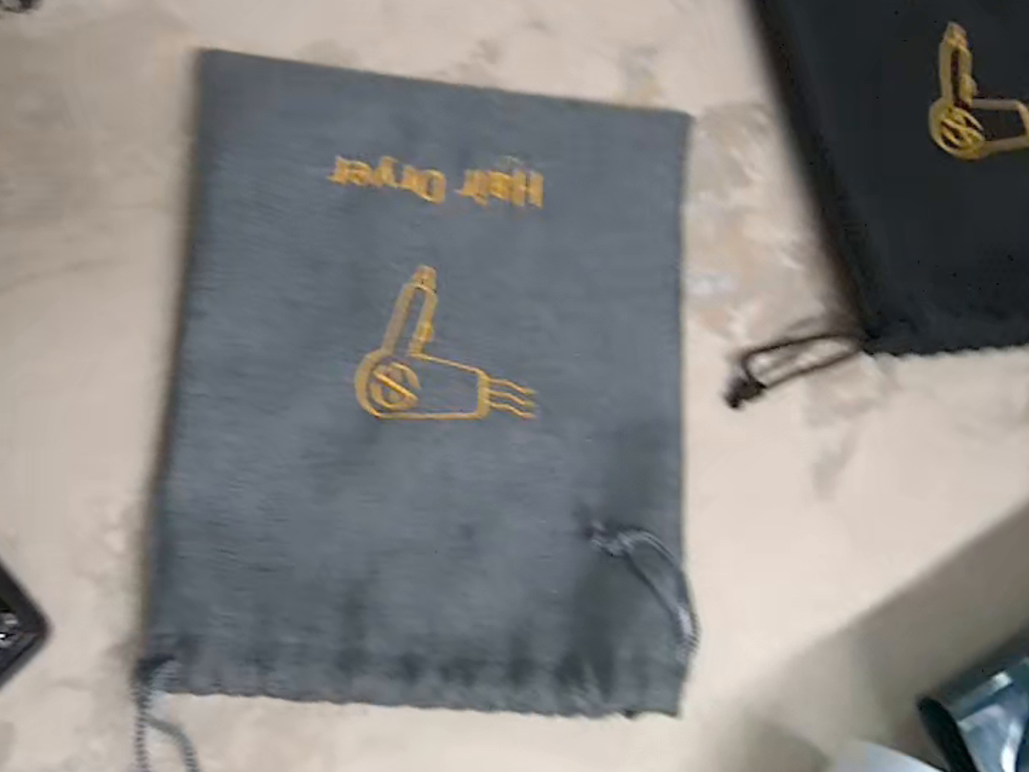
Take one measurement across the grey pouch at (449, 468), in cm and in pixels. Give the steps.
Physical span: about 20.1 cm
Opposite edges: (166, 443), (680, 489)
Apparent span = sqrt((680 - 166)^2 + (489 - 443)^2) = 516 px
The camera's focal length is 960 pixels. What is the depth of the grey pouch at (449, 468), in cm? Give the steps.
Distance = focal length * physical span / apparent span = 960 * 20.1 / 516 = 37.4 cm
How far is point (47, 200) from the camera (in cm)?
38.6
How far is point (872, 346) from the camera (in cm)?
40.6
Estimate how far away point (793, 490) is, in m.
0.40
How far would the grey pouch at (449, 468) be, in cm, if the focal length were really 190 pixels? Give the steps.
Distance = focal length * physical span / apparent span = 190 * 20.1 / 516 = 7.4 cm
